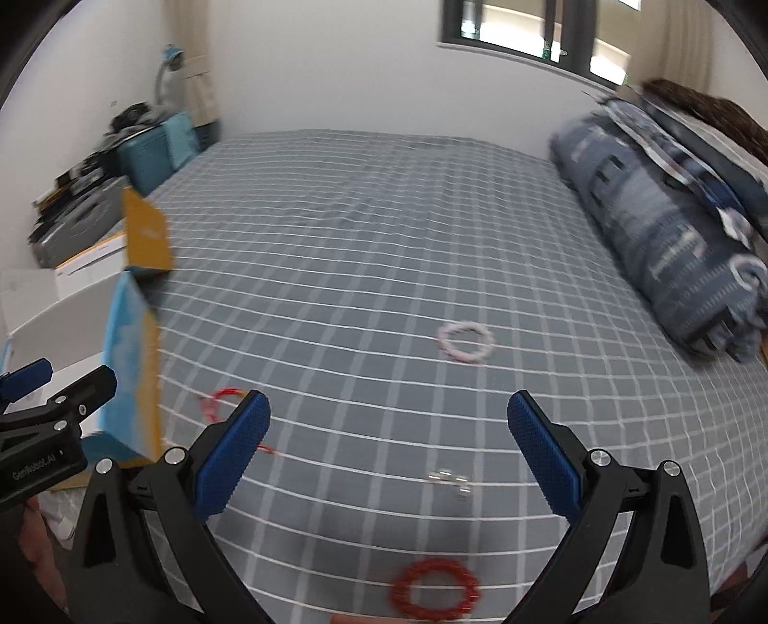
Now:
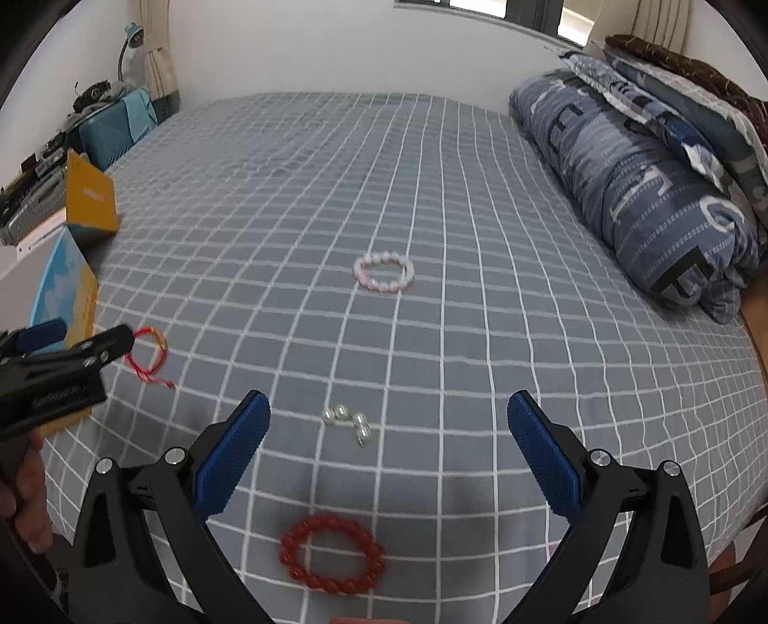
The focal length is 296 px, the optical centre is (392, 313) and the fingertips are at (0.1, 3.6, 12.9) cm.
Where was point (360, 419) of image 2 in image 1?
[461, 479]
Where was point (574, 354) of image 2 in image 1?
[623, 411]
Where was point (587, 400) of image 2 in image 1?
[631, 450]
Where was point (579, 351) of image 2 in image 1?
[627, 408]
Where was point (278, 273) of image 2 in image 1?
[367, 338]
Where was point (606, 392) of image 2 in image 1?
[646, 442]
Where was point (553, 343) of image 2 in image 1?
[607, 403]
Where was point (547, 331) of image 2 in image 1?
[603, 392]
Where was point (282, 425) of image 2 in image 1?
[390, 486]
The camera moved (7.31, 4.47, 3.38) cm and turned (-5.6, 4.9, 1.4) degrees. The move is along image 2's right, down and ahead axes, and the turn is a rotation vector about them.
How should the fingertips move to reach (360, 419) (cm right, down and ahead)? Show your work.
Match in image 1: (461, 479)
Lens distortion: too large to triangulate
Depth ≈ 22.6 cm
Right of the camera ≈ -2.6 cm
Down from the camera ≈ 8.5 cm
Offset = (right, down, depth) - fingertips = (-2.6, 8.5, 22.6) - (0.1, 3.6, 12.9) = (-2.7, 4.9, 9.7) cm
Between the fingers? no
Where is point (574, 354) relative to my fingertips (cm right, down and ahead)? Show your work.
Match in image 1: (623, 411)
Lens distortion: too large to triangulate
Depth ≈ 28.3 cm
Right of the camera ≈ 20.3 cm
Down from the camera ≈ 4.6 cm
Offset = (right, down, depth) - fingertips = (20.3, 4.6, 28.3) - (0.1, 3.6, 12.9) = (20.2, 1.0, 15.4) cm
Between the fingers? no
